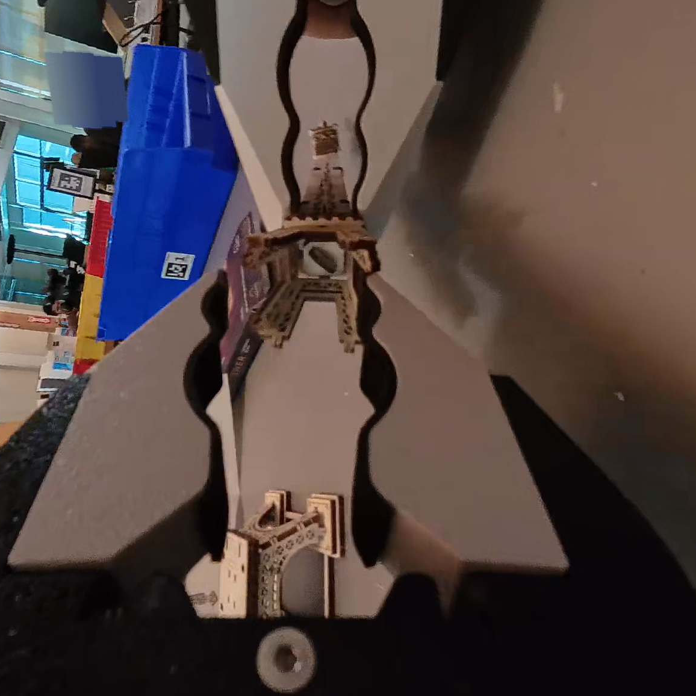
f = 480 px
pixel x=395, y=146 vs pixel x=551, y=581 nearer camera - pixel x=551, y=581
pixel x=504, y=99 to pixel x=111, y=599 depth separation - 0.097 metres
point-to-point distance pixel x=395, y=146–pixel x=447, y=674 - 0.138 metres
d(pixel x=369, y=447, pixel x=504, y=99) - 0.131 metres
